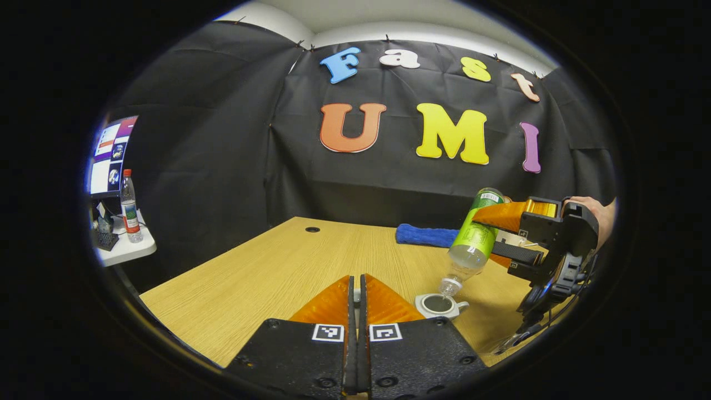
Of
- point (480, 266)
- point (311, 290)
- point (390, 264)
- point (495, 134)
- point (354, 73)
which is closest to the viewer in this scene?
point (480, 266)

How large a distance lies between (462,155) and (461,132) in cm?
12.3

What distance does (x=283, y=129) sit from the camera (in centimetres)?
78.4

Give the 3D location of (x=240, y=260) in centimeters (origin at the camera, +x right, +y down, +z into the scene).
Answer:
(-26.6, 14.4, 32.9)

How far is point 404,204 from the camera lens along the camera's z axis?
2.359 ft

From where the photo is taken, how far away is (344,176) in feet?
2.501

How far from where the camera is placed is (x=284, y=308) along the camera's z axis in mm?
210

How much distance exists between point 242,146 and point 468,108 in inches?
42.78

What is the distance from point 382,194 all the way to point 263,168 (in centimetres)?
60.8

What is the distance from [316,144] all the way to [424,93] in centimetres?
60.5

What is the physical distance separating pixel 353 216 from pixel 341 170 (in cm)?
23.9

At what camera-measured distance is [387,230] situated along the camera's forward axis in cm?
69.5

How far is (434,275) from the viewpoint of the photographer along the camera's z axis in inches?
13.61

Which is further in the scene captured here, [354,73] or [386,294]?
[354,73]

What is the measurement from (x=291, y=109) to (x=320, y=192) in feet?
1.790

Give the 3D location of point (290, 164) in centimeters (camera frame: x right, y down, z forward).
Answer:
(-32.0, -22.8, 81.5)

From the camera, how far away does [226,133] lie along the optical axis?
57.4 centimetres

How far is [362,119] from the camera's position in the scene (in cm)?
74.5

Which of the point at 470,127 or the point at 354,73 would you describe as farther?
the point at 354,73

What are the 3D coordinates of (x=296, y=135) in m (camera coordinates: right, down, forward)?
(-0.295, -0.392, 0.787)

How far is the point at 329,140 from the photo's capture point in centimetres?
77.4

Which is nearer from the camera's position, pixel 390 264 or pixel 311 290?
pixel 311 290

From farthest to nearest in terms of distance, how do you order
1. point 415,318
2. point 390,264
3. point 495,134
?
1. point 495,134
2. point 390,264
3. point 415,318
